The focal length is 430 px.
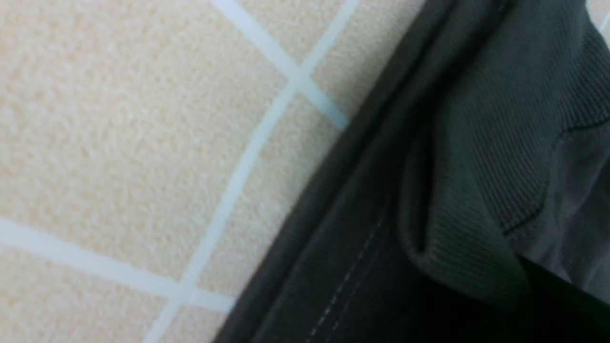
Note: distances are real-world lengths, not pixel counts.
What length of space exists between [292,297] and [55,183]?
5.5cm

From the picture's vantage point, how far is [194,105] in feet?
0.244

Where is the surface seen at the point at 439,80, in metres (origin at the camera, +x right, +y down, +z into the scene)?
(0.035, -0.025, 0.112)

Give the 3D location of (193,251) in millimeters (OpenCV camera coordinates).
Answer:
(-21, 14, 81)

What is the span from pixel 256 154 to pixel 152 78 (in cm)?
2.4

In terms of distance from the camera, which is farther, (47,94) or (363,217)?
(363,217)

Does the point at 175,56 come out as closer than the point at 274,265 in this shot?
Yes

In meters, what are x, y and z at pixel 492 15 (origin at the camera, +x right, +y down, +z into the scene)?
(0.051, -0.044, 0.118)

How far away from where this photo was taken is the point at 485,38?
0.386 feet

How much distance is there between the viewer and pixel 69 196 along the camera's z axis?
0.065m

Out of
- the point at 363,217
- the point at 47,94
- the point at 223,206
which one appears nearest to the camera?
the point at 47,94

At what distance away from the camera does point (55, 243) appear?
0.215 feet

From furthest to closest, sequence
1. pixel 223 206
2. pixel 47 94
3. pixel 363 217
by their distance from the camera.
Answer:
pixel 363 217 → pixel 223 206 → pixel 47 94

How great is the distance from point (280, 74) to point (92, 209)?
0.041 m

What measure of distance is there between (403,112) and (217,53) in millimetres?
51

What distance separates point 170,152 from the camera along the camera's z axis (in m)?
0.074

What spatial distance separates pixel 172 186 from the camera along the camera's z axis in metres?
0.075

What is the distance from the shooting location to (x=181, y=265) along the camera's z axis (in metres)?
0.080

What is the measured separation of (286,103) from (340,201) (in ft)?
0.093

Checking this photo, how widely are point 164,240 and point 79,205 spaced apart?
0.016 meters

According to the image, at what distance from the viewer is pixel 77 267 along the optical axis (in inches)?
2.69

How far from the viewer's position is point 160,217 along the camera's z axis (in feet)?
0.247

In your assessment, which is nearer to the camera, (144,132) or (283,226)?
(144,132)
